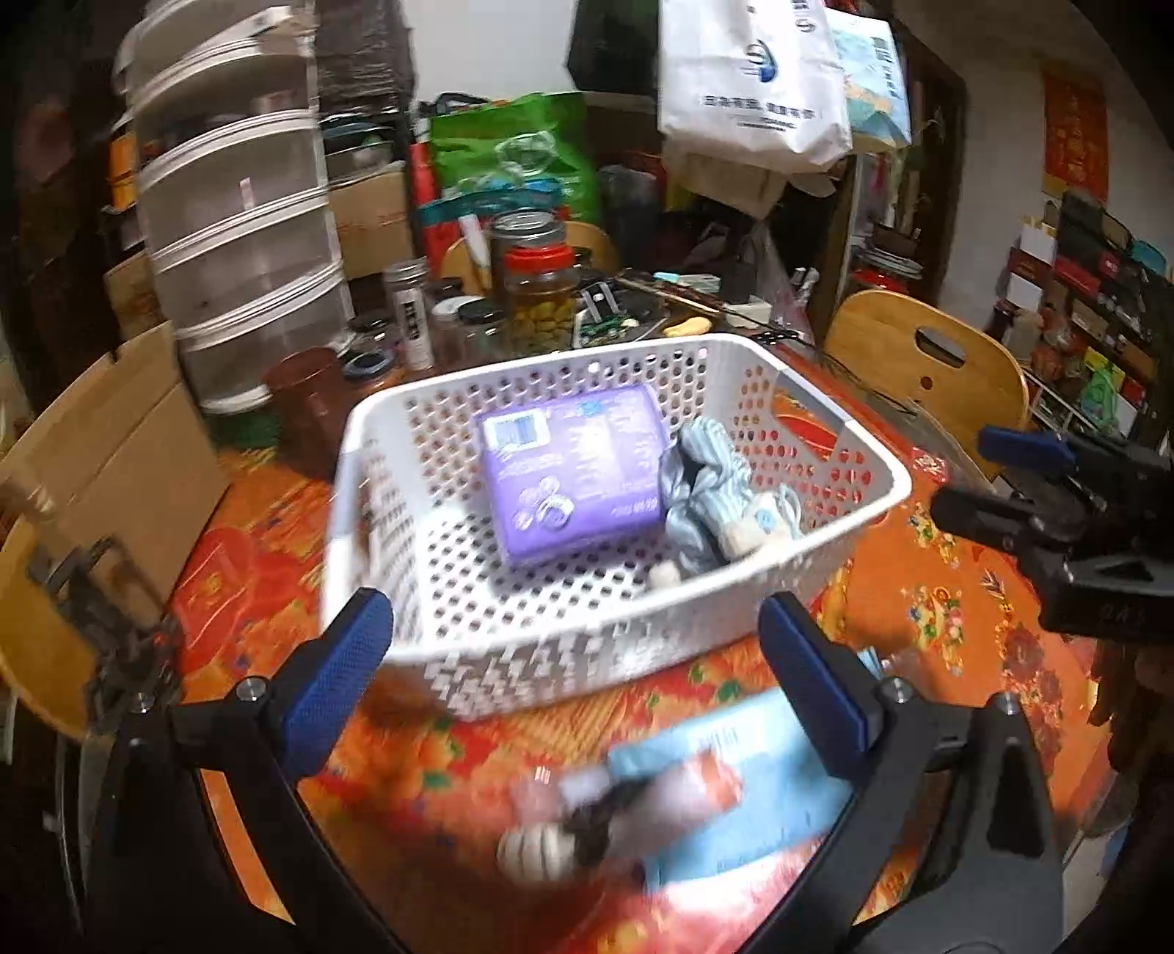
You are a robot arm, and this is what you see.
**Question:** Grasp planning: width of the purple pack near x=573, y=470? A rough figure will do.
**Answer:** About 0.11 m.

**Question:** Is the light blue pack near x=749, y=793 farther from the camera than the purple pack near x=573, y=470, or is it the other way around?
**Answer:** The purple pack.

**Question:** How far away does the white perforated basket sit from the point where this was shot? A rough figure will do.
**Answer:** About 0.23 m.

